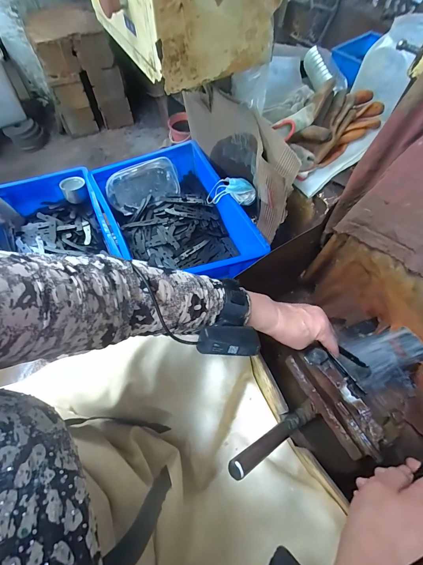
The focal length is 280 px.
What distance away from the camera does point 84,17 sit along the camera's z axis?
1472mm

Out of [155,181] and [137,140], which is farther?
[137,140]

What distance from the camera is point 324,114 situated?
561 millimetres

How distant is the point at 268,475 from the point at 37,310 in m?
0.379

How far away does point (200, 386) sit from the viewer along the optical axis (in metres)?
0.426

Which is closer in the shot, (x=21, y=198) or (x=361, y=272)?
(x=361, y=272)

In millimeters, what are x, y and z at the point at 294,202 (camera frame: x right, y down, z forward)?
(177, -172, 609)

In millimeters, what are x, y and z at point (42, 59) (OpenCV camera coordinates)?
(-1010, -1328, 1698)

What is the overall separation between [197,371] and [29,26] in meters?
2.295

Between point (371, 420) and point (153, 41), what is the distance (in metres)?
0.601

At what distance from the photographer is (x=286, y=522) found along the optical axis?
0.351m

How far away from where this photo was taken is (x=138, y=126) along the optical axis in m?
2.037

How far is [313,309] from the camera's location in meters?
0.426

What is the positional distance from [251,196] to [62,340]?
572 millimetres

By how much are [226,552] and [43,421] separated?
0.285m

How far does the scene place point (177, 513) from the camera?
36.3 cm

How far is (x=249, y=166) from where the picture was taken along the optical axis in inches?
25.37

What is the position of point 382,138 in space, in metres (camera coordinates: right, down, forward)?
(0.259, -0.218, 0.431)

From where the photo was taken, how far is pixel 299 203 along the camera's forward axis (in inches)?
23.55

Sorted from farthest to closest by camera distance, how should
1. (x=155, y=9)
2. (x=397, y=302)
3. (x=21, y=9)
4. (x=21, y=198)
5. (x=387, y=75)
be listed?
1. (x=21, y=9)
2. (x=21, y=198)
3. (x=387, y=75)
4. (x=397, y=302)
5. (x=155, y=9)

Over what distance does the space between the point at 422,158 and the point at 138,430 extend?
527 millimetres

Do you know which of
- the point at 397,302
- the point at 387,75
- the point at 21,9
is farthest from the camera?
the point at 21,9
